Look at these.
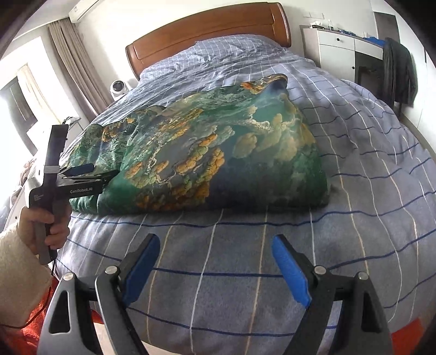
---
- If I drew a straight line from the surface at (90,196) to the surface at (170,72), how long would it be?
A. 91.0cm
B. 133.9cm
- B. 133.9cm
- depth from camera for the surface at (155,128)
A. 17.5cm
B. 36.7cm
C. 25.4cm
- C. 25.4cm
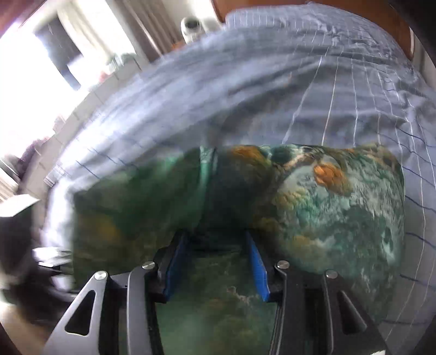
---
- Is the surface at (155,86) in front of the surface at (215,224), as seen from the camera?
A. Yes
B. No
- B. No
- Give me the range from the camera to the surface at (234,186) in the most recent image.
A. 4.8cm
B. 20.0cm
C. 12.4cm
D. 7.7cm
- C. 12.4cm
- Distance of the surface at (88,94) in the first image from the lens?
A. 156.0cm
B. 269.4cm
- A. 156.0cm
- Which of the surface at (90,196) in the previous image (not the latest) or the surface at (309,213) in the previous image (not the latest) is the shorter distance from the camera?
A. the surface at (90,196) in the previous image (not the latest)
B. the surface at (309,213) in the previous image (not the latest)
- B. the surface at (309,213) in the previous image (not the latest)
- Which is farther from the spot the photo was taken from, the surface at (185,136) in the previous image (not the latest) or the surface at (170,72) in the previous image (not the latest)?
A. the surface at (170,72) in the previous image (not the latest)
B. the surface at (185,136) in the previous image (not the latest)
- A. the surface at (170,72) in the previous image (not the latest)
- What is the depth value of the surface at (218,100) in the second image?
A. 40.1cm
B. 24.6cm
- B. 24.6cm
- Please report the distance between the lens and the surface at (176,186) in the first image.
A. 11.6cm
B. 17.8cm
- B. 17.8cm
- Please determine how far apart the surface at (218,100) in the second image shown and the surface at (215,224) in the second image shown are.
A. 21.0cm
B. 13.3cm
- A. 21.0cm
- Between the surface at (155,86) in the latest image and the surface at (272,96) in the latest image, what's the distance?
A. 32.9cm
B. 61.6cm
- A. 32.9cm
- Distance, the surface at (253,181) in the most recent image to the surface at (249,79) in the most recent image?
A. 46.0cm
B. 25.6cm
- B. 25.6cm
